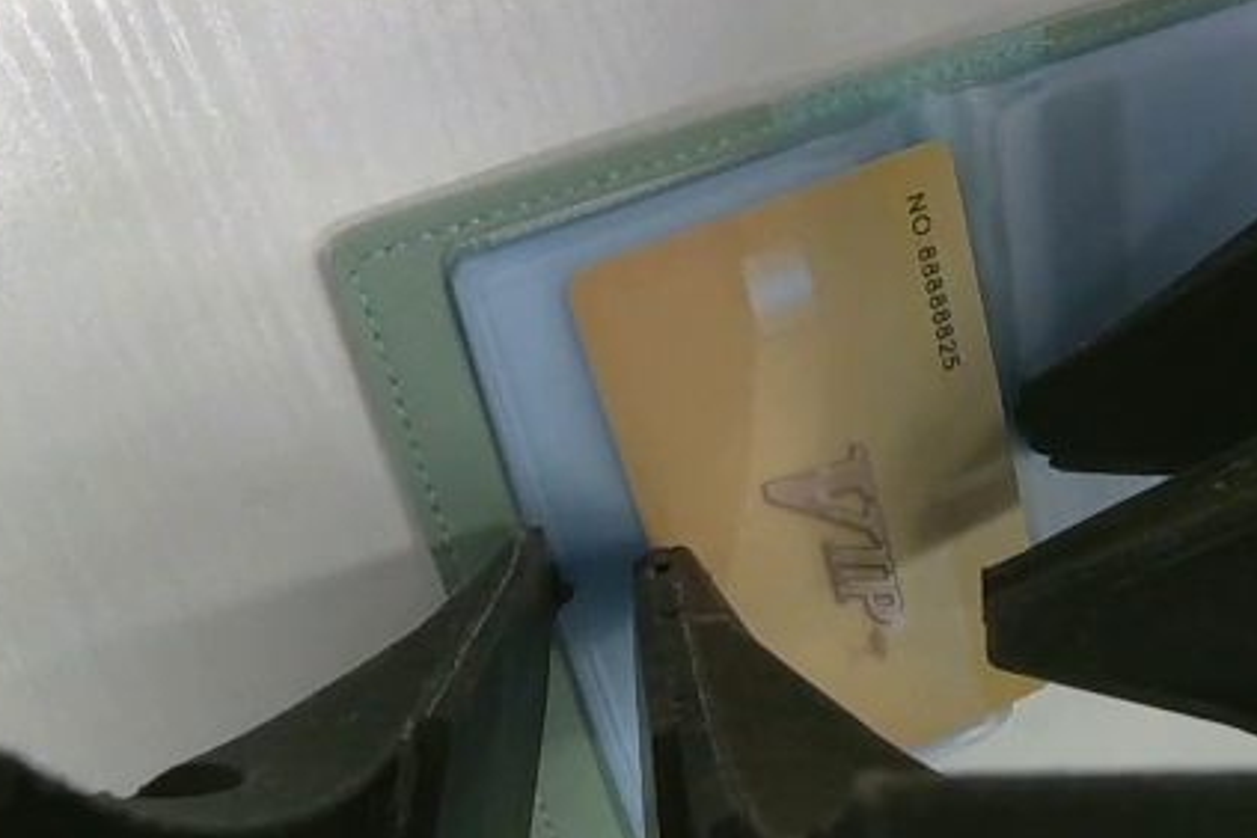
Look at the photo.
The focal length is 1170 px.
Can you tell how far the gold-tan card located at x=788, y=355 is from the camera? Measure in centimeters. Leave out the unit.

15.1

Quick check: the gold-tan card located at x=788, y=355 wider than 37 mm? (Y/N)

Y

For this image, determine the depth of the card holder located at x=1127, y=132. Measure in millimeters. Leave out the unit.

167

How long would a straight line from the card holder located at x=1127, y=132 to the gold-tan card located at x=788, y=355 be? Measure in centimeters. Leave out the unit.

6.4

